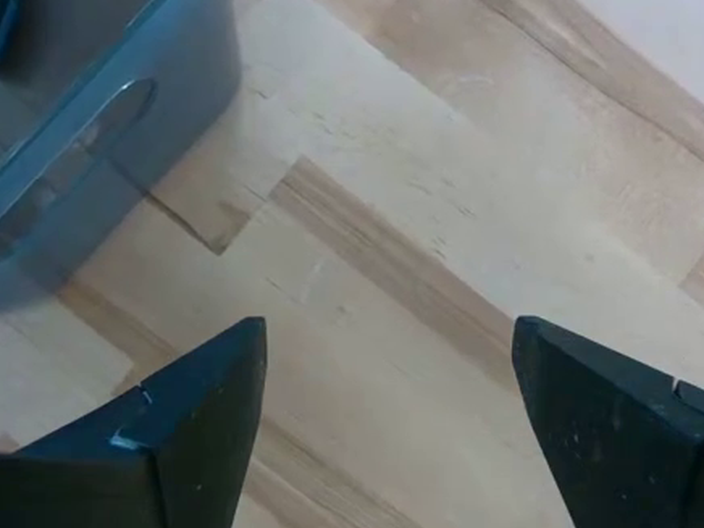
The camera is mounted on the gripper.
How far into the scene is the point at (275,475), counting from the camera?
6.8 in
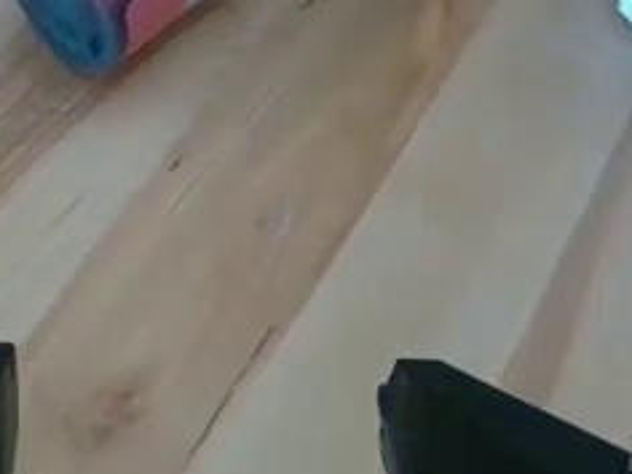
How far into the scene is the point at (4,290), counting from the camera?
6.5 in
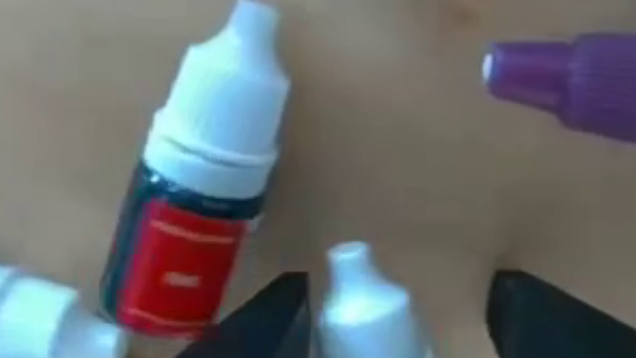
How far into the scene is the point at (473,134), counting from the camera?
3.9 in
